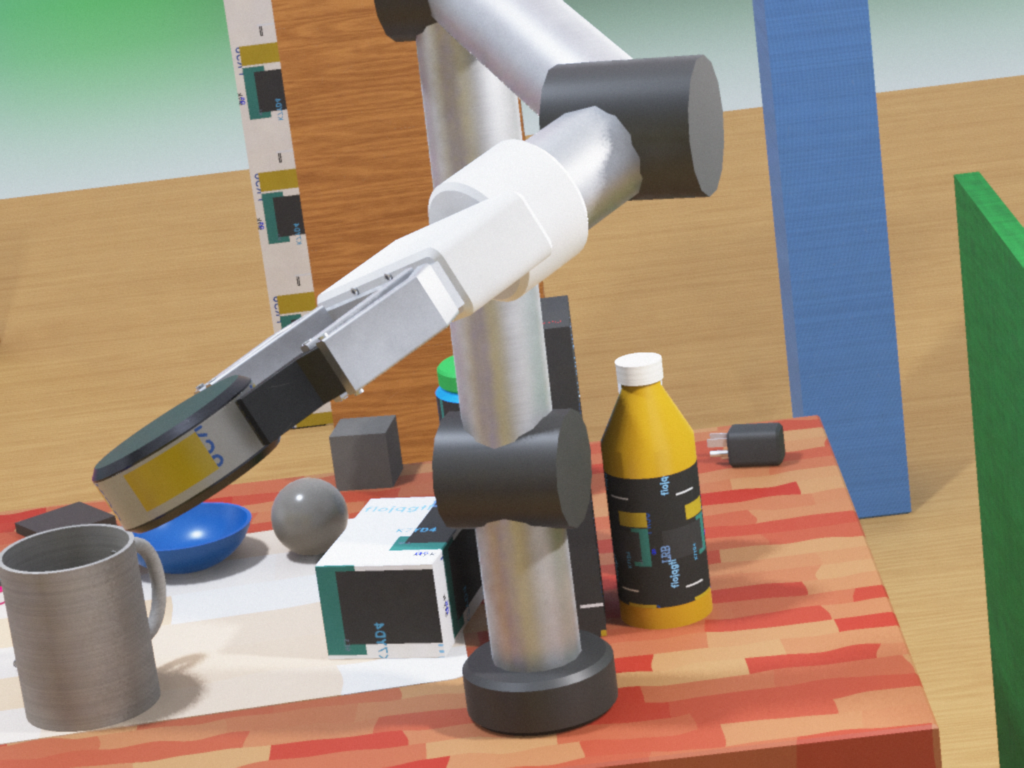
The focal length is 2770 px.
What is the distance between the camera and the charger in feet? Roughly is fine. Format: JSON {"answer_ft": 7}
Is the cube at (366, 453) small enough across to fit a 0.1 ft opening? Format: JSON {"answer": false}
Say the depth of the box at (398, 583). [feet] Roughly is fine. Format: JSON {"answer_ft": 6}
